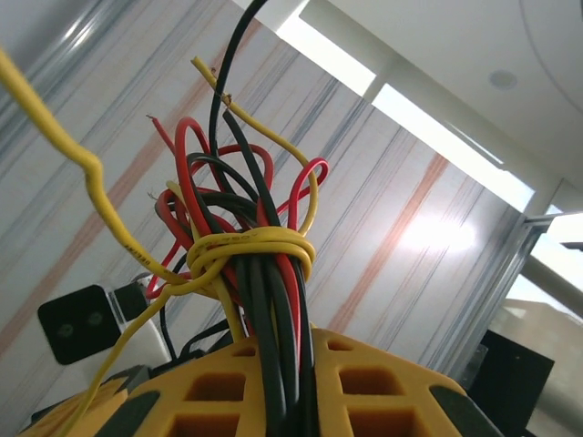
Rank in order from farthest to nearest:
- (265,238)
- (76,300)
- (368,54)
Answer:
1. (368,54)
2. (76,300)
3. (265,238)

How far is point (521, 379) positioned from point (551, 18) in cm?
160.5

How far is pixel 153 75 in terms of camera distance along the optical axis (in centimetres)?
74.0

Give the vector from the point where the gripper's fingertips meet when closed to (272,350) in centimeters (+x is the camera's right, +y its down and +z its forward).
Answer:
(-0.4, -0.9, -2.8)

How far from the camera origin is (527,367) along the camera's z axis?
0.774 metres

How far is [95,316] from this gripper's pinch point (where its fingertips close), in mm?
177

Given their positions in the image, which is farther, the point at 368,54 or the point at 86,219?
the point at 368,54

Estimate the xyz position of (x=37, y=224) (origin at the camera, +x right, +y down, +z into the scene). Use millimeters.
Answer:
(-485, 16, 681)

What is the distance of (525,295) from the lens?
7.688ft

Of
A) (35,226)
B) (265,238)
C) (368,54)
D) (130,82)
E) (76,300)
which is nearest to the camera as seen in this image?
(265,238)

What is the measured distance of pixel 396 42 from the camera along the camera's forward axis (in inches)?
85.93

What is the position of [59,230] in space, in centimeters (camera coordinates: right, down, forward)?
(-44.5, 2.8, 68.7)

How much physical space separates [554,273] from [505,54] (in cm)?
152.9

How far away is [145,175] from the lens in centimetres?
72.1

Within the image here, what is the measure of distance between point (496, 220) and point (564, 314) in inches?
85.95

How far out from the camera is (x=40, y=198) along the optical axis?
0.686 meters

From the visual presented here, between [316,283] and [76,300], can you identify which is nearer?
[76,300]

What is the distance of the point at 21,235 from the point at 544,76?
7.613 ft

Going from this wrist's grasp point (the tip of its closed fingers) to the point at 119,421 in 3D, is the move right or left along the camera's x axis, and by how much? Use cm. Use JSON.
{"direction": "left", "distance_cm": 2.7}

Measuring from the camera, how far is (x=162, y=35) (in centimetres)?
74.9

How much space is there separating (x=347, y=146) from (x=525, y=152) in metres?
2.282

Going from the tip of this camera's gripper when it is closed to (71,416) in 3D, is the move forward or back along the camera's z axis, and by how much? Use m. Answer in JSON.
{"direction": "forward", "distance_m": 0.058}

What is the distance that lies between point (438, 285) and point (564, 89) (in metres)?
1.758

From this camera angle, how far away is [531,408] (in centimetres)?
75.2

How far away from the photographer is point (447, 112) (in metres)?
2.388

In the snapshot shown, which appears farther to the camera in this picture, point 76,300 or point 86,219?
point 86,219

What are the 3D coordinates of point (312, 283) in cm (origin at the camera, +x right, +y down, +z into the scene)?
(5.3, 14.3, 75.3)
